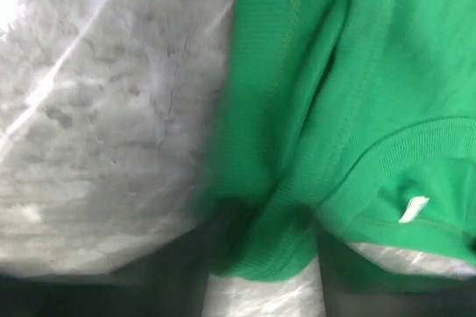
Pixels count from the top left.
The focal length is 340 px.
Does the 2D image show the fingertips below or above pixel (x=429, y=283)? The fingertips appear above pixel (x=429, y=283) in the 2D image.
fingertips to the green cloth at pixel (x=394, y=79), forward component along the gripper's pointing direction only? About 4.6 cm.
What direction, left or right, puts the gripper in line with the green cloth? I'm going with right.
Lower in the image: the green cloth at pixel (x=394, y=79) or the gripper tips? The gripper tips are lower in the image.
